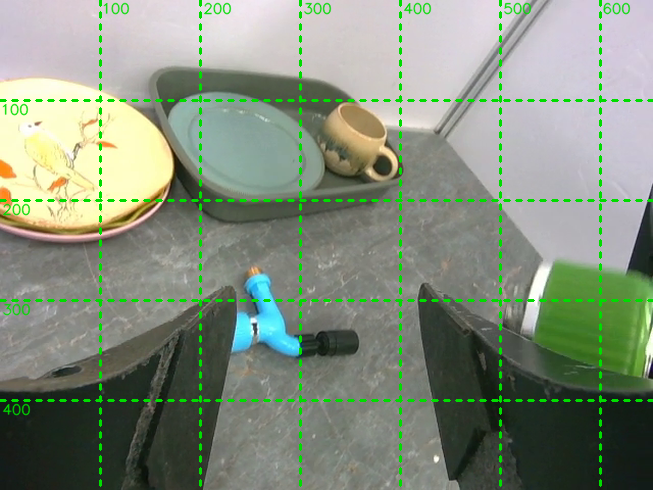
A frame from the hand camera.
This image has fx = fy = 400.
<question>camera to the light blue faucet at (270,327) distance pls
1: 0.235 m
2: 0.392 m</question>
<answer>2: 0.392 m</answer>
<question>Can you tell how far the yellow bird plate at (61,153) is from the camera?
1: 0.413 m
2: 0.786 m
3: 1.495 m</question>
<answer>1: 0.413 m</answer>
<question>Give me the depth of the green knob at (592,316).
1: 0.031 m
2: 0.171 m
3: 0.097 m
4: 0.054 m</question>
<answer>3: 0.097 m</answer>
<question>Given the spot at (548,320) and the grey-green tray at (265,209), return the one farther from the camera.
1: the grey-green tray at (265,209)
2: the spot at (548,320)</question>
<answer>1: the grey-green tray at (265,209)</answer>
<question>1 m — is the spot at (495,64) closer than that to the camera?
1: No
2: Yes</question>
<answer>2: Yes</answer>
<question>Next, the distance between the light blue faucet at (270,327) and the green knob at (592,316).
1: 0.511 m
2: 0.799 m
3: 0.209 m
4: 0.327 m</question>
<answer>4: 0.327 m</answer>
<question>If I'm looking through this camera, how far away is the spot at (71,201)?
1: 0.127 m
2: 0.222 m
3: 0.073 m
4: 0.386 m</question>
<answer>4: 0.386 m</answer>
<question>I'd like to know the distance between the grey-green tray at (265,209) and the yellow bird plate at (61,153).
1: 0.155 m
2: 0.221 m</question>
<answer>2: 0.221 m</answer>
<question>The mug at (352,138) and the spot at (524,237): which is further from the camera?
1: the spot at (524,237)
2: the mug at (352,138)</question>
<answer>1: the spot at (524,237)</answer>
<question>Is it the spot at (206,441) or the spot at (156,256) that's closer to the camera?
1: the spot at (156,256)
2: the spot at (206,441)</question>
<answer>2: the spot at (206,441)</answer>
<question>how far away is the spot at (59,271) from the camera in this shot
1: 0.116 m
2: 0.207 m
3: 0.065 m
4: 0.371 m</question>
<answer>4: 0.371 m</answer>
